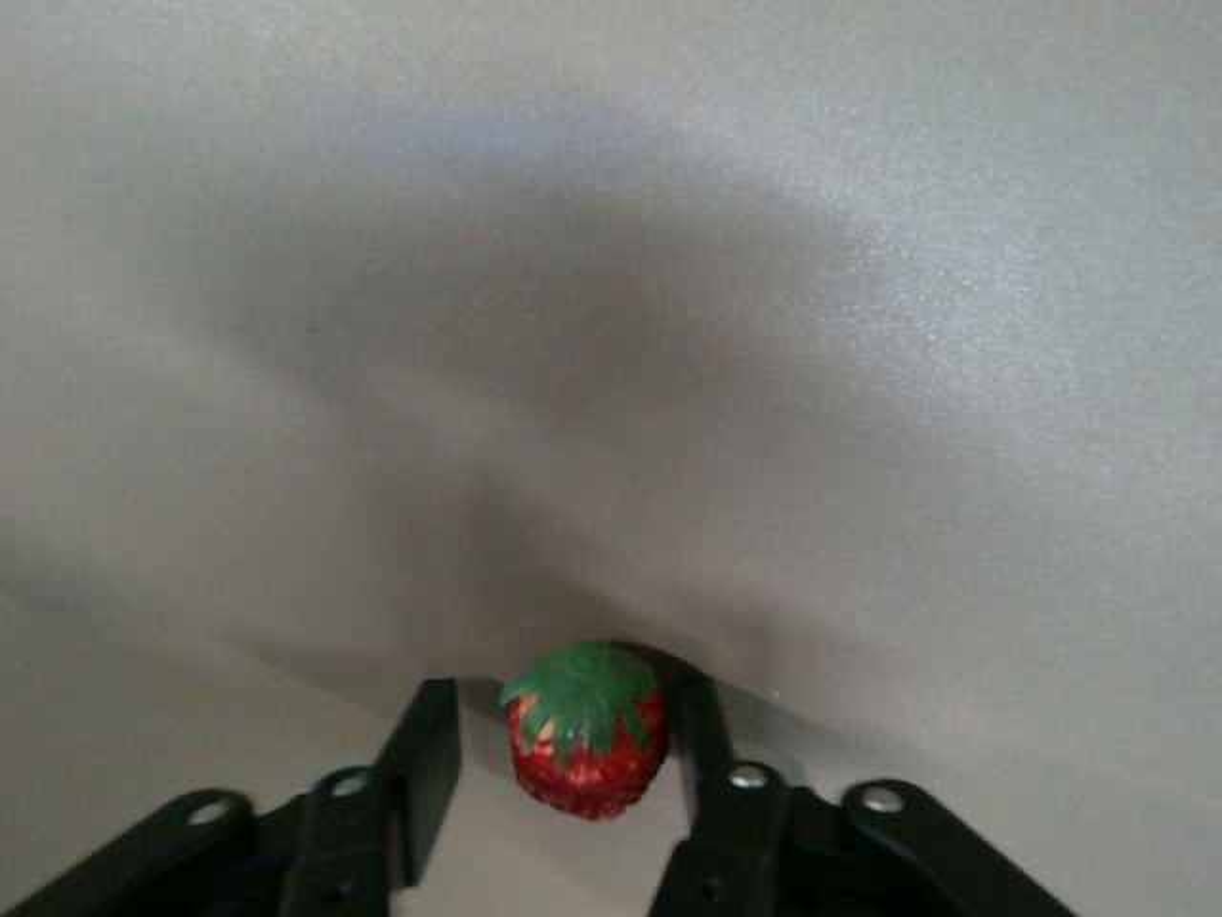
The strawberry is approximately 2.8 cm in width.
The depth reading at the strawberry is 12.6 cm.
